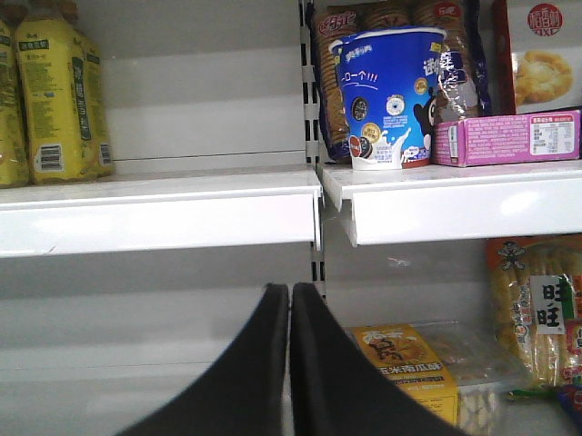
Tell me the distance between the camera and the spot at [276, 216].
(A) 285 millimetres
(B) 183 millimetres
(A) 285 millimetres
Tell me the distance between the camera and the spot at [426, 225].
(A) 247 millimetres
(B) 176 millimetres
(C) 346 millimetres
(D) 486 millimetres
(A) 247 millimetres
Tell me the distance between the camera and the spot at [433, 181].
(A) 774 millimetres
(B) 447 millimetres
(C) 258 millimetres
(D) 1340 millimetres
(C) 258 millimetres
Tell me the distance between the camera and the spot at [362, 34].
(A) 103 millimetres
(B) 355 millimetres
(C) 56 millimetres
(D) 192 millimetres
(B) 355 millimetres
